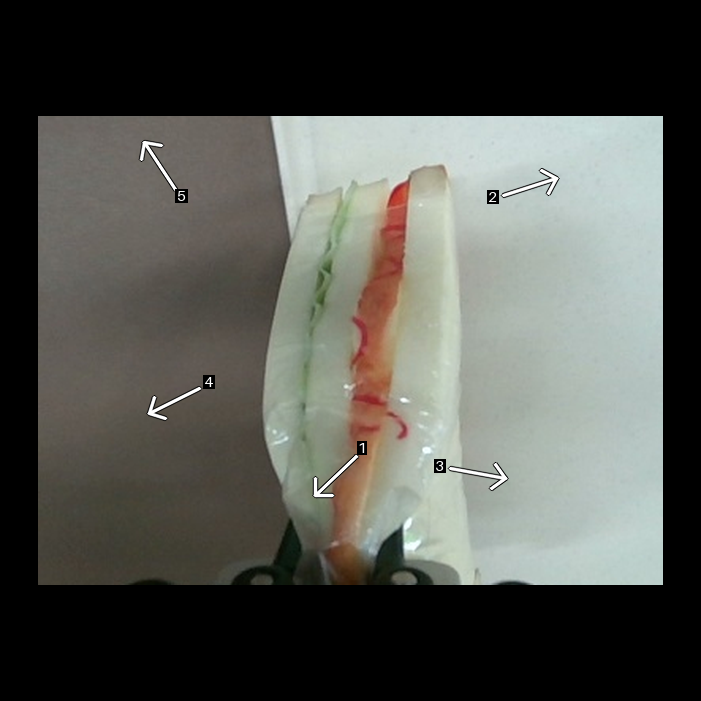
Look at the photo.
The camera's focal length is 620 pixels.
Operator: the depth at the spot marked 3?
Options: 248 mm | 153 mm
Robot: 248 mm
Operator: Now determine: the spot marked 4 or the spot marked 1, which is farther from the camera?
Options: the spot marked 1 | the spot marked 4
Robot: the spot marked 4
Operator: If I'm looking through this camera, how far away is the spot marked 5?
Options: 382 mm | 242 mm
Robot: 242 mm
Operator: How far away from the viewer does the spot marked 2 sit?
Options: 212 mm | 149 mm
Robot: 212 mm
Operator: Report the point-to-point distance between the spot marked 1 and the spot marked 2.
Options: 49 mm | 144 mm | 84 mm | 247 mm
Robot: 144 mm
